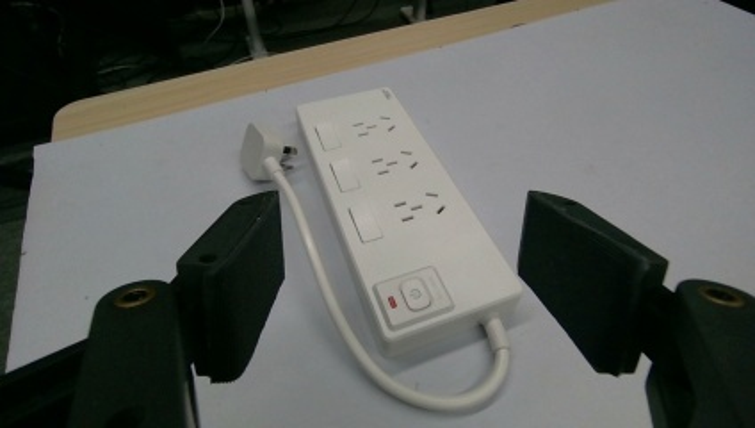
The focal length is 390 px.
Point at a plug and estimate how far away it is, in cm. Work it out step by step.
Position in the image: (262, 147)
Edges: (258, 179), (274, 132)
Apparent size = √((274 − 258)² + (179 − 132)²) = 50 px
Actual size ≈ 3.7 cm
Depth = focal length × actual size / apparent size = 390 × 3.7 / 50 = 28.9 cm
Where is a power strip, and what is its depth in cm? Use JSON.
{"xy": [438, 282], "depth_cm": 21.8}
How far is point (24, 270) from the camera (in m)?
0.252
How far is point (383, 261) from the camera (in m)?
0.229
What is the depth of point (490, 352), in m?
0.220
